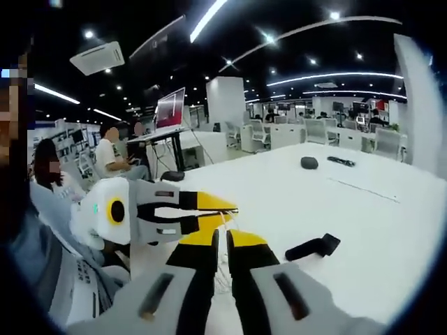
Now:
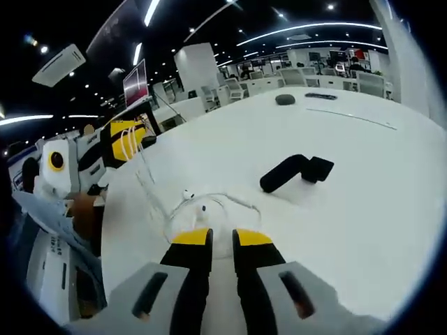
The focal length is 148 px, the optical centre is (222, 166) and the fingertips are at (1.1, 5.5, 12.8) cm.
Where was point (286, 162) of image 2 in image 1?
[306, 244]
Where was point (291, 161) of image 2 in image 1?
[310, 243]
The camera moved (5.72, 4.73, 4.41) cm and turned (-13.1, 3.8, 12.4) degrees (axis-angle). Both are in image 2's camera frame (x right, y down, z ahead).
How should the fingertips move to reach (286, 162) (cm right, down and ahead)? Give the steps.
In image 1: (306, 244)
Lens distortion: too large to triangulate
Depth by eye ≈ 14.4 cm
Right of the camera ≈ 6.7 cm
Down from the camera ≈ -0.4 cm
From the fingertips = (right, down, depth) - fingertips = (6.7, -0.4, 14.4) - (1.1, 5.5, 12.8) = (5.6, -5.9, 1.6) cm
Between the fingers? no
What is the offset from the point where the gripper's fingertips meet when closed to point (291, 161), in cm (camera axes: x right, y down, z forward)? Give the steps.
In image 1: (310, 243)
Lens distortion: too large to triangulate
Depth by eye ≈ 14.1 cm
Right of the camera ≈ 7.1 cm
Down from the camera ≈ -0.5 cm
From the fingertips = (right, down, depth) - fingertips = (7.1, -0.5, 14.1) - (1.1, 5.5, 12.8) = (6.0, -6.0, 1.3) cm
Between the fingers? no
